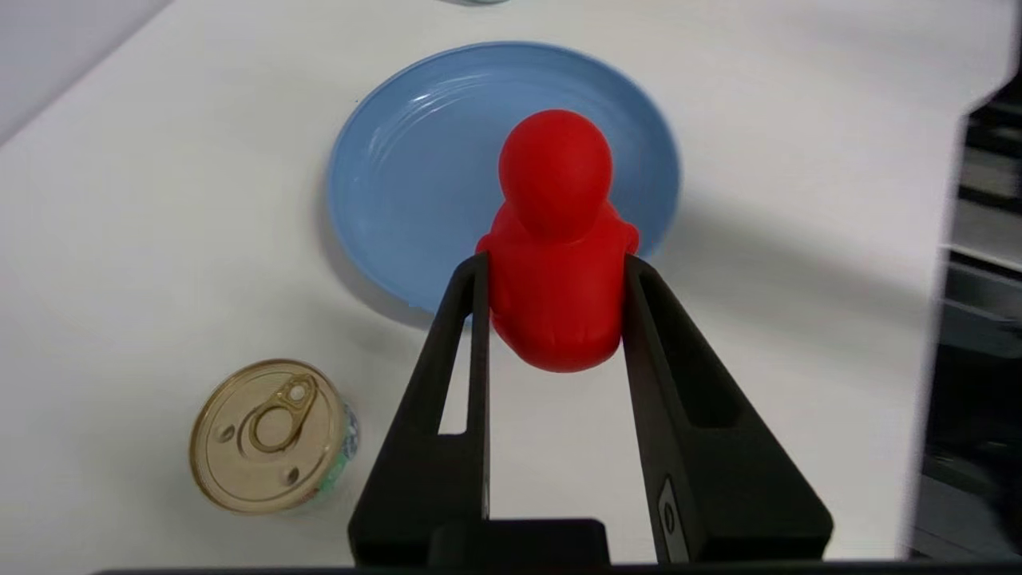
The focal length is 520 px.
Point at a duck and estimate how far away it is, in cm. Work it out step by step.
Location: (556, 240)
Edges: (534, 367), (582, 116)
Span in the image = sqrt((582 - 534)^2 + (367 - 116)^2) = 256 px
Real span: about 5.3 cm
Depth = focal length * real span / span in the image = 520 * 5.3 / 256 = 10.8 cm
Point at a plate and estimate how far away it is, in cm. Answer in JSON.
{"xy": [416, 160], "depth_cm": 32.3}
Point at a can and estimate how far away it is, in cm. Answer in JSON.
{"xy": [267, 435], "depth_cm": 22.2}
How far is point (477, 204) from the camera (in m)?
0.309
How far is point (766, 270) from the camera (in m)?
0.282
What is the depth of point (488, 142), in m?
0.326
